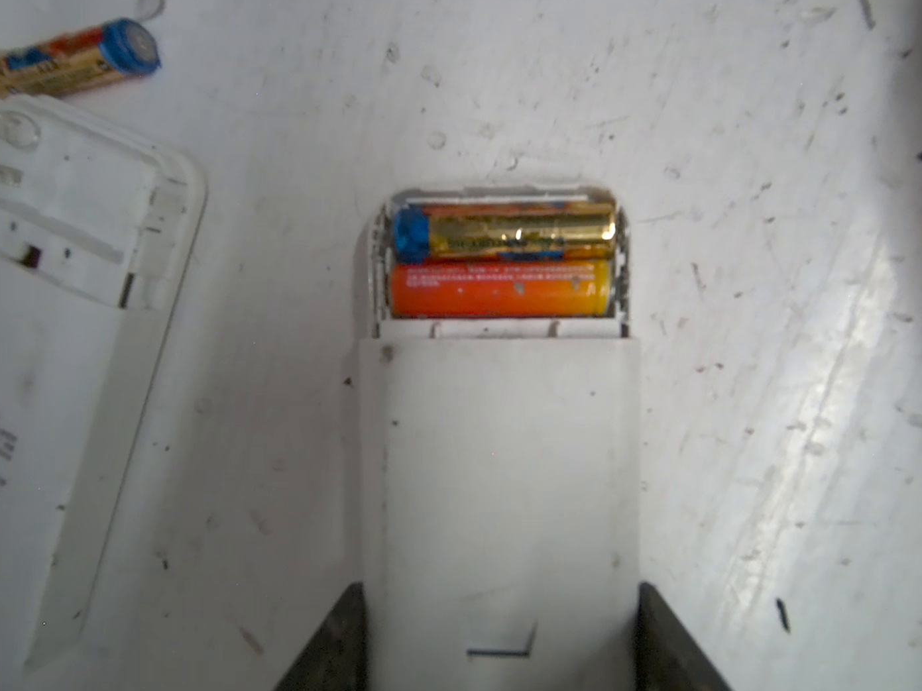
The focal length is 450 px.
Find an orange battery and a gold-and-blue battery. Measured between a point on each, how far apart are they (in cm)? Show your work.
Orange battery: at (462, 290), depth ≈ 8.6 cm
Gold-and-blue battery: at (109, 53), depth ≈ 10.3 cm
Gap across the image ≈ 9.9 cm
Depth gap = 10.3 - 8.6 = 1.7 cm
Total distance = √(gap across the image² + depth gap²) = √(9.9² + 1.7²) = 10.0 cm
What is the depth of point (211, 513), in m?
0.113
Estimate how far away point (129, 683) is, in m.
0.120
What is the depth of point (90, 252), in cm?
9.8
